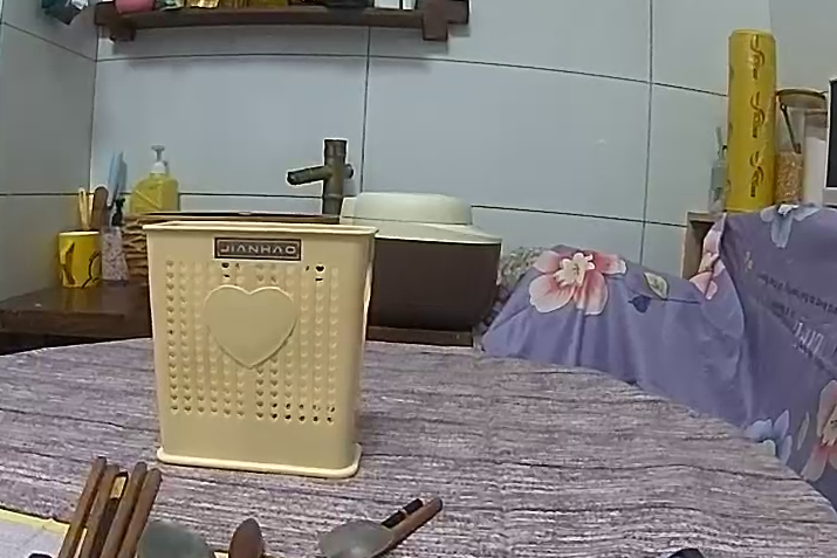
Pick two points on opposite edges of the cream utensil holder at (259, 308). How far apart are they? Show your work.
Real size ≈ 13.1 cm
Edges: (152, 338), (361, 352)
Size in the image = √((361 − 152)² + (352 − 338)²) = 209 px
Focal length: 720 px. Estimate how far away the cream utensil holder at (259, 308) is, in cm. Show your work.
Distance from the camera = focal length × real size ÷ size in the image = 720 × 13.1 ÷ 209 = 45.1 cm
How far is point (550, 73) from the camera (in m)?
1.351
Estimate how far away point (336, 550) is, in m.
0.329
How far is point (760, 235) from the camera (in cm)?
105.2
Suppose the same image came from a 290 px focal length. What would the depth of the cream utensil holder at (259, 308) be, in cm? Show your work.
Distance from the camera = focal length × real size ÷ size in the image = 290 × 13.1 ÷ 209 = 18.2 cm
